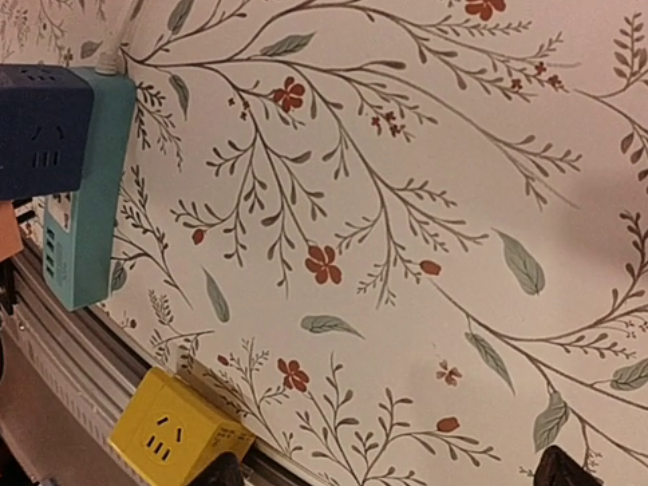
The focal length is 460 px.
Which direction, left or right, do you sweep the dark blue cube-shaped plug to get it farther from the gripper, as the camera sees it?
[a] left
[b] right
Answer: [a] left
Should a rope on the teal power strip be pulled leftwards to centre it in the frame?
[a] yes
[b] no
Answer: [b] no
